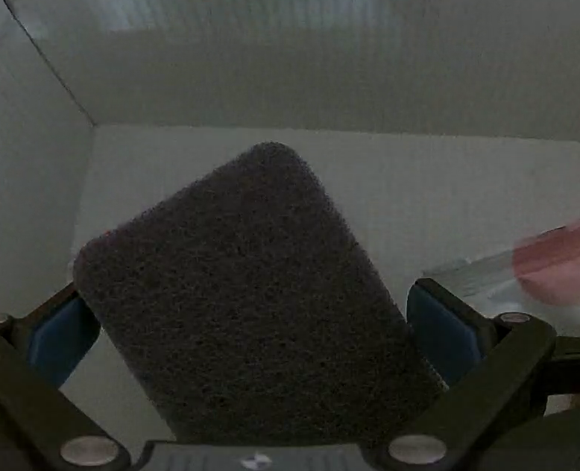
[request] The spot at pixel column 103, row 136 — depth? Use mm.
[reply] 220 millimeters
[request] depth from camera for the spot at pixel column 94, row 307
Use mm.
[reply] 122 millimeters
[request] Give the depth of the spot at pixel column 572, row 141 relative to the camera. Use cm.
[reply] 20.3 centimeters
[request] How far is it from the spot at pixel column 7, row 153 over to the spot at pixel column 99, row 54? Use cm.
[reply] 4.6 centimeters
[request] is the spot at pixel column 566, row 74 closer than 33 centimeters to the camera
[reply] yes
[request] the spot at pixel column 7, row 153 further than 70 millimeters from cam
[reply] yes
